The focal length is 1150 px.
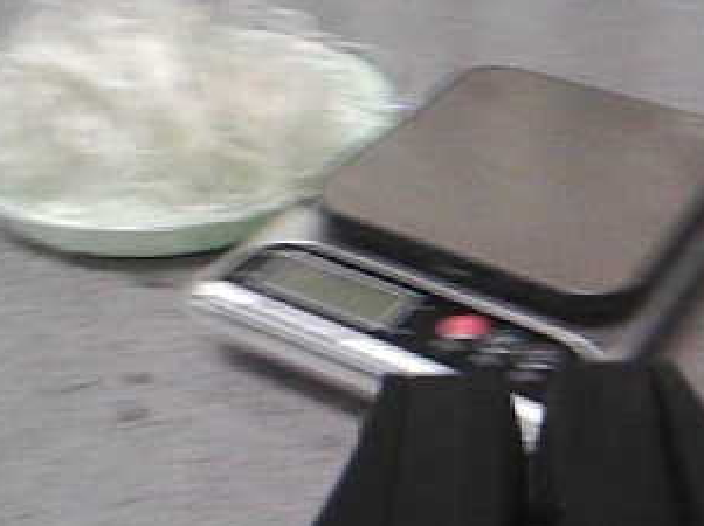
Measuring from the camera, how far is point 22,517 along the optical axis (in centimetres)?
36.3

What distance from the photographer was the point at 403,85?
1.933ft

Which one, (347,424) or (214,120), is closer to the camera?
(347,424)

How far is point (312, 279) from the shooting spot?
1.365 feet

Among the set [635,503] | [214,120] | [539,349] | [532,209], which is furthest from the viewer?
[214,120]

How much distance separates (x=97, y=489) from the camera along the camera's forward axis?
37.0cm

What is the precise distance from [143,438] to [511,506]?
310 mm

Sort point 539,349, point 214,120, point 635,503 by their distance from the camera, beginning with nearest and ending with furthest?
point 635,503, point 539,349, point 214,120

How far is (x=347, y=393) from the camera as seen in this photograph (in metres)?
0.398

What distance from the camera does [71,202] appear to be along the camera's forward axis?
1.557 feet

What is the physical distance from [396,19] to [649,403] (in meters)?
0.577

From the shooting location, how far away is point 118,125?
1.528 ft

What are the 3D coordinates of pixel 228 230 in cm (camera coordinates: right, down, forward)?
(-4.8, -1.3, 45.8)

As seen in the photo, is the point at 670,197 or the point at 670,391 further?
the point at 670,197

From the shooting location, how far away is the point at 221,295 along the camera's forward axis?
0.412m

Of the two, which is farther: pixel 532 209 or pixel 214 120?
pixel 214 120

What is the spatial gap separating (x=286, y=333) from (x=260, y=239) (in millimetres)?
55

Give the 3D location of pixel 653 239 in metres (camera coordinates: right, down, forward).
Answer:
(0.106, -0.008, 0.400)

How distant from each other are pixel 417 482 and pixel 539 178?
13.93 inches

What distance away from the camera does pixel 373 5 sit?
67.6cm

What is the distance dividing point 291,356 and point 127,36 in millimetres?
168

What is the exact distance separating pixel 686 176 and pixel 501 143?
0.248 ft

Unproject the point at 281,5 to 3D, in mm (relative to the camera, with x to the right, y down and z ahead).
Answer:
(-42, -152, 680)
